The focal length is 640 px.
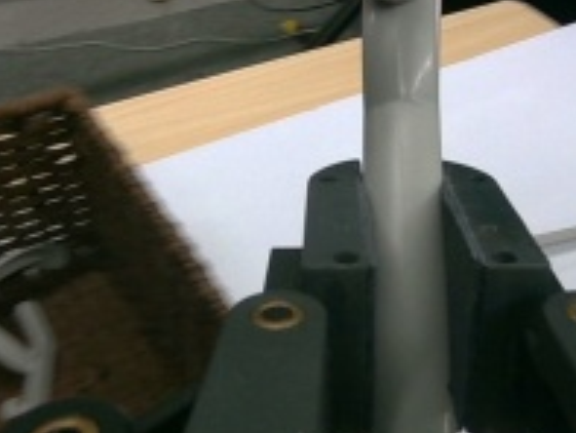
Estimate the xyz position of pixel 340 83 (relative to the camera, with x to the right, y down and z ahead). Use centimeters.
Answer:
(5.1, -12.5, 58.8)

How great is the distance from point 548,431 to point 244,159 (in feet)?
1.369

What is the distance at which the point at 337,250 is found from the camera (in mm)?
83

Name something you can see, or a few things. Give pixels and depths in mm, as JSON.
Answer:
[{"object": "grey bar", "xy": [402, 185], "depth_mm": 106}]

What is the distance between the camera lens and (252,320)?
0.243 feet

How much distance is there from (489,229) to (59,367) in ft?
1.024

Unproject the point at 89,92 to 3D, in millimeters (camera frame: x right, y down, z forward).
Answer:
(-450, -287, 1478)

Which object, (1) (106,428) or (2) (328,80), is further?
(2) (328,80)

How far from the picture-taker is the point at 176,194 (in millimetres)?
448

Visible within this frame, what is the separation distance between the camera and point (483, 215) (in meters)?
0.091

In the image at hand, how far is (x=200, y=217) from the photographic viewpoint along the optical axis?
0.437 m

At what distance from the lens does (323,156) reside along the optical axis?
1.617 feet

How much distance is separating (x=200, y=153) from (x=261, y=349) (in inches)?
16.52

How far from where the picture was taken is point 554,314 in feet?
0.235

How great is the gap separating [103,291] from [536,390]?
0.338 meters

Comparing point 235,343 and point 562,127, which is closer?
point 235,343

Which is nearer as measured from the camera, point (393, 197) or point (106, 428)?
point (106, 428)

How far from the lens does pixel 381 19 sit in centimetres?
12.2
